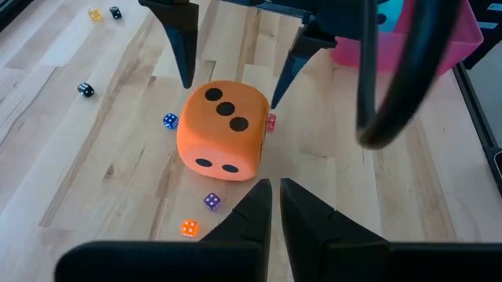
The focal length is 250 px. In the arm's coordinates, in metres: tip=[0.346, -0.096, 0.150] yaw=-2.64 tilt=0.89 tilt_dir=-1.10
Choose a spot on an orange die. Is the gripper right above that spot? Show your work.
Orange die: pixel (222, 126)
Going straight down, the gripper lands at: (258, 248)
Offset right in the picture ≈ -0.035 m
Offset up in the picture ≈ 0.092 m
Picture right, in the arm's axes = (cos(yaw), sin(yaw)) = (cos(-2.64), sin(-2.64)) = (-0.877, -0.481)
Picture up, in the arm's axes = (-sin(yaw), cos(yaw)) = (0.481, -0.877)
Move = offset right * picture right + offset up * picture up = -0.035 * (-0.877, -0.481) + 0.092 * (0.481, -0.877) = (0.075, -0.064) m
Target = tip + move = (0.346, -0.096) + (0.075, -0.064) = (0.421, -0.160) m
Length of the move = sqrt(0.075^2 + (-0.064)^2) = 0.099 m
Lined up (within 0.02 m)? 0.099 >= 0.02, so no
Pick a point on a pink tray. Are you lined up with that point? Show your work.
Pink tray: pixel (466, 40)
Going straight down, the gripper lands at: (258, 248)
Offset right in the picture ≈ 0.284 m
Offset up in the picture ≈ 0.257 m
Picture right, in the arm's axes = (cos(yaw), sin(yaw)) = (cos(-2.64), sin(-2.64)) = (-0.877, -0.481)
Picture up, in the arm's axes = (-sin(yaw), cos(yaw)) = (0.481, -0.877)
Move = offset right * picture right + offset up * picture up = 0.284 * (-0.877, -0.481) + 0.257 * (0.481, -0.877) = (-0.125, -0.362) m
Target = tip + move = (0.346, -0.096) + (-0.125, -0.362) = (0.221, -0.458) m
Length of the move = sqrt((-0.125)^2 + (-0.362)^2) = 0.383 m
Lined up (within 0.02 m)? 0.383 >= 0.02, so no
